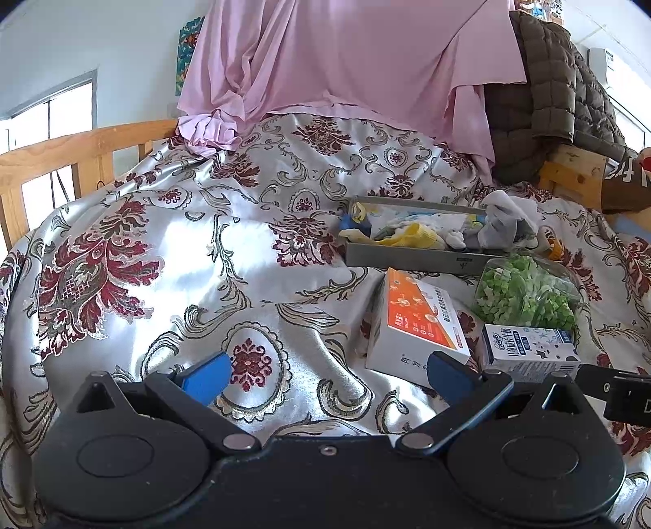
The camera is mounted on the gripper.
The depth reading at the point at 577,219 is 48.9 centimetres.
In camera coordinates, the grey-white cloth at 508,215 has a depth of 37.4 centimetres.
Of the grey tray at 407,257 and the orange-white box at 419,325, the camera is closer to the orange-white box.
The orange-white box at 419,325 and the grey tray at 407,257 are 18.3 centimetres apart.
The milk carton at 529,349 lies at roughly 24.9 centimetres from the camera.
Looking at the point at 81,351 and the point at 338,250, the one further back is the point at 338,250.
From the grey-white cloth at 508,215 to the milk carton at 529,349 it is 21.3 centimetres.
